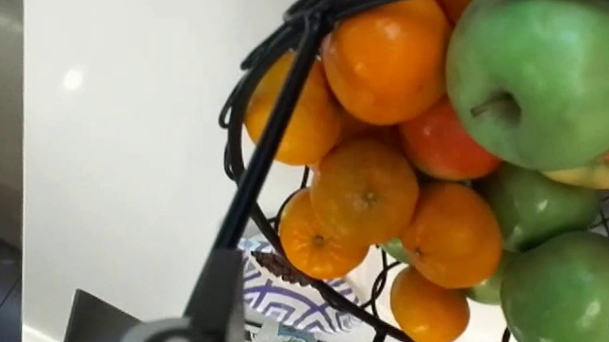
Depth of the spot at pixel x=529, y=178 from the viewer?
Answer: ~0.365 meters
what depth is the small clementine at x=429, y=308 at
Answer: ~0.411 meters
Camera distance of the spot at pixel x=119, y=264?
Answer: ~0.864 meters
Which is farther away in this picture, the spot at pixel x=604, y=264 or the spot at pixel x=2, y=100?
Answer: the spot at pixel x=2, y=100
